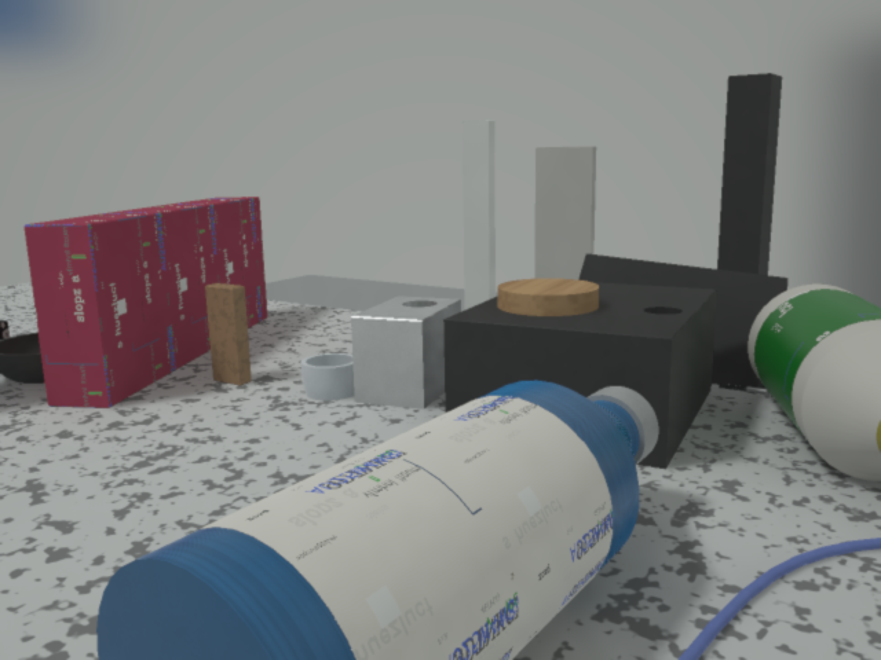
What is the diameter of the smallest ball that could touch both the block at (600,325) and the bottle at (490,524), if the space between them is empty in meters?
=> 0.04 meters
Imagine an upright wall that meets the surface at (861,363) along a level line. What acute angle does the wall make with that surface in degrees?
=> 42 deg
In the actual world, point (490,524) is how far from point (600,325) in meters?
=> 0.19 meters
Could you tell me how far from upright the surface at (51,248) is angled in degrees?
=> 0 deg
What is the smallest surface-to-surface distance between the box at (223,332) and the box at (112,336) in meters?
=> 0.03 meters
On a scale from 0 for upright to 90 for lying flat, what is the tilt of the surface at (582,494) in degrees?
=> 25 deg
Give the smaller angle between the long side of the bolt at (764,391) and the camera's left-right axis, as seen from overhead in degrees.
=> 31 deg
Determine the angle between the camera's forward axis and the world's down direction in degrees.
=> 77 deg
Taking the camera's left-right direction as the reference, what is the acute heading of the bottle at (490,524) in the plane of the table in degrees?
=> 54 deg
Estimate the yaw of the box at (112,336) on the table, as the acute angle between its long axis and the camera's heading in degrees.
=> 9 deg
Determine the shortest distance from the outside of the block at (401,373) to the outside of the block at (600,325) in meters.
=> 0.03 meters
